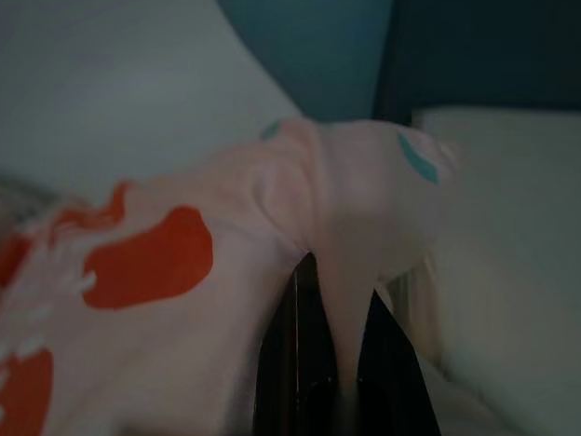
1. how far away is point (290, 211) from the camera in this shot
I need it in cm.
11.9 cm.
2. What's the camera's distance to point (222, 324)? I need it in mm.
98 mm.
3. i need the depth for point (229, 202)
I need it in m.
0.134 m.
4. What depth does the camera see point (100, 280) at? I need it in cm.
13.6 cm.
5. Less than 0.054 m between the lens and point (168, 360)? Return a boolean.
False
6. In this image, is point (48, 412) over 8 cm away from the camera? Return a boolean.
True
